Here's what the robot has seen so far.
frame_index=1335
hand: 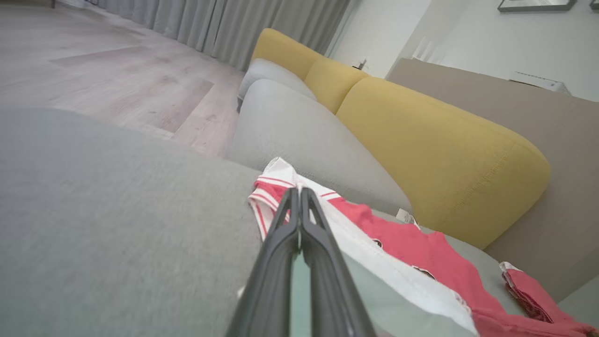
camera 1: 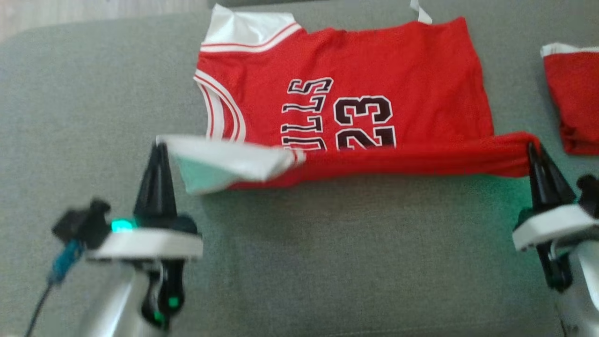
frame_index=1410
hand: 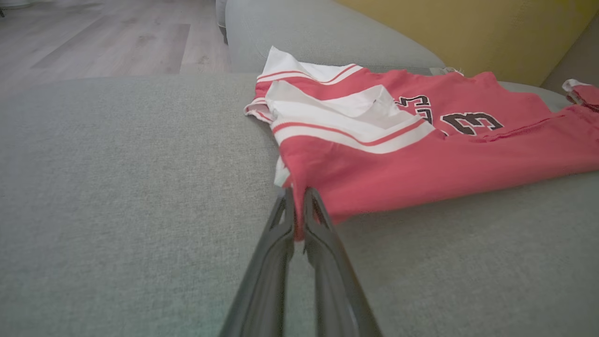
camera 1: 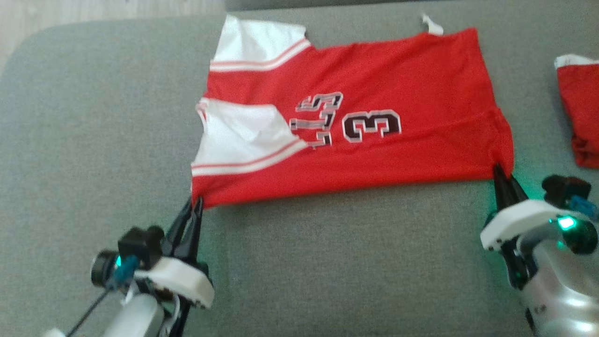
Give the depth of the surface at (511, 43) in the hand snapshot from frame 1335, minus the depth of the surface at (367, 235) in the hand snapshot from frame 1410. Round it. 4 ft
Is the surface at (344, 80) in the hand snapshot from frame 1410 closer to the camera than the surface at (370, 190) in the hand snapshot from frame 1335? yep
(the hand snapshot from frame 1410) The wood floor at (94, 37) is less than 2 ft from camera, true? nope
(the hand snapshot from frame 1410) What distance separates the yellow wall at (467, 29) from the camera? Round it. 2 ft
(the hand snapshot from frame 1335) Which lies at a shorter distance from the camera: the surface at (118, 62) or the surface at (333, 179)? the surface at (333, 179)
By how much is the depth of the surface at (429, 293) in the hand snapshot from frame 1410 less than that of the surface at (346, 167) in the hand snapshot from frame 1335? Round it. 2 ft
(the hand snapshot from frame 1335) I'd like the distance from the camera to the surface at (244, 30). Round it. 10 ft
